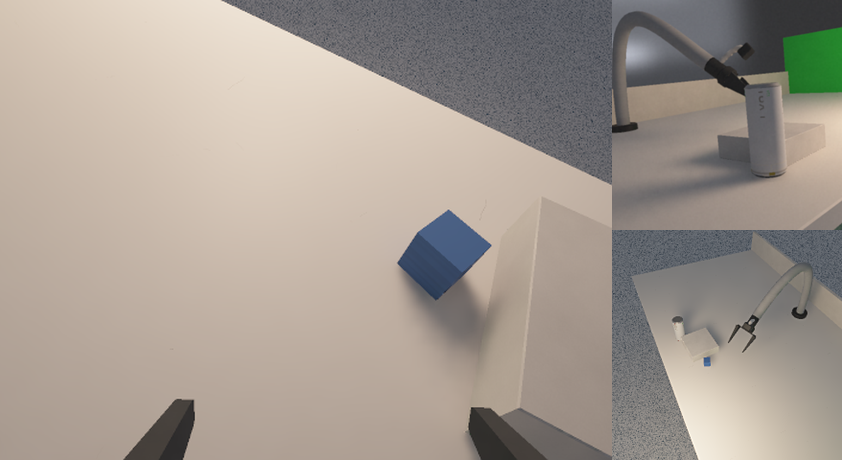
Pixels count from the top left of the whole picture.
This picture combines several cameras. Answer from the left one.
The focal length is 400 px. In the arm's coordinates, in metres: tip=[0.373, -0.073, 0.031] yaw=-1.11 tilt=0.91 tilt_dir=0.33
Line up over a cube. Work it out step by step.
Cube: pixel (442, 253)
Where the gripper would land, going straight down: (289, 458)
Offset right in the picture ≈ 0.075 m
Offset up in the picture ≈ 0.097 m
Picture right, in the arm's axes = (cos(yaw), sin(yaw)) = (cos(-1.11), sin(-1.11)) = (0.445, -0.896)
Picture up, in the arm's axes = (-sin(yaw), cos(yaw)) = (0.896, 0.445)
Move = offset right · picture right + offset up · picture up = 0.075 · (0.445, -0.896) + 0.097 · (0.896, 0.445) = (0.120, -0.024) m
Goal = tip + move = (0.373, -0.073) + (0.120, -0.024) = (0.493, -0.097) m
Length of the move = √(0.120² + (-0.024)²) = 0.122 m
Lined up already (within 0.02 m)? 0.122 ≥ 0.02, so no
